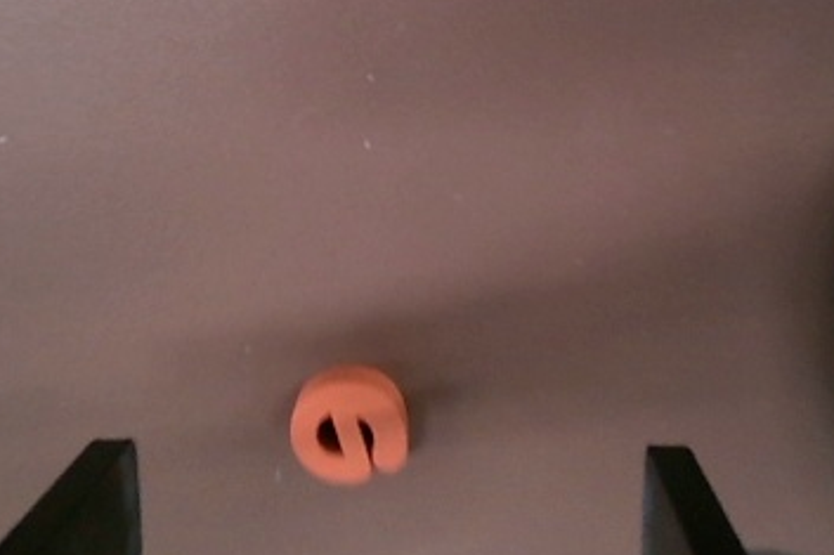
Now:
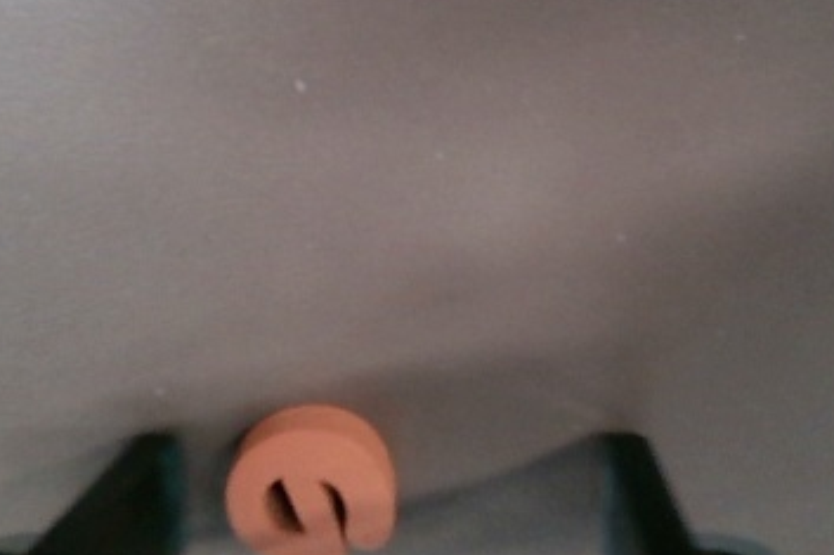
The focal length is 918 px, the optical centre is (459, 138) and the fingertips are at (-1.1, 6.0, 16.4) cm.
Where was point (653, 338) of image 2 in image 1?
[596, 330]
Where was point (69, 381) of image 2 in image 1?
[184, 337]
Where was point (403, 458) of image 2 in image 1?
[415, 406]
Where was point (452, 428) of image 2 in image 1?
[452, 387]
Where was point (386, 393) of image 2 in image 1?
[407, 359]
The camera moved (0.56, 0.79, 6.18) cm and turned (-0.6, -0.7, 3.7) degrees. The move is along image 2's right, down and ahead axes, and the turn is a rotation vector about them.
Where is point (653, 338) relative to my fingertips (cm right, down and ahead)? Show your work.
Same point in image 1: (596, 330)
Lens distortion: small
With the camera's turn undone = (596, 330) rotated by (0.6, 0.7, -3.7) degrees = (619, 311)
Disparity in x = 619 - 653 = -34 px
Pixels from centre = 619 - 459 = 160 px
Depth = (focal length * move right - pixels from centre * move ahead) / disparity = (918 * 0.56 - 160 * 6.18) / (-34) = (514.08 - 988.8) / (-34) = -474.72 / (-34) = 14.0 cm
Right of the camera = (x - centre x) * depth / focal length = (653 - 459) * 14.0 / 918 = 3.0 cm
Down from the camera = (y - centre y) * depth / focal length = (338 - 138) * 14.0 / 918 = 3.1 cm
Offset = (right, down, depth) - fingertips = (3.0, 3.1, 14.0) - (-1.1, 6.0, 16.4) = (4.1, -2.9, -2.4) cm
Between the fingers? no
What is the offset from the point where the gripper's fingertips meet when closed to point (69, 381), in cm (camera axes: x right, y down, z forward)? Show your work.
Same point in image 1: (184, 337)
Lens distortion: small
With the camera's turn undone = (184, 337) rotated by (0.6, 0.7, -3.7) degrees = (210, 343)
Disparity in x = 210 - 69 = 141 px
Pixels from centre = 210 - 459 = -249 px
Depth = (focal length * move right - pixels from centre * move ahead) / disparity = (918 * 0.56 - (-249) * 6.18) / 141 = (514.08 - (-1538.82)) / 141 = 2052.9 / 141 = 14.6 cm
Right of the camera = (x - centre x) * depth / focal length = (69 - 459) * 14.6 / 918 = -6.2 cm
Down from the camera = (y - centre y) * depth / focal length = (381 - 138) * 14.6 / 918 = 3.9 cm
Offset = (right, down, depth) - fingertips = (-6.2, 3.9, 14.6) - (-1.1, 6.0, 16.4) = (-5.1, -2.1, -1.8) cm
Between the fingers? no
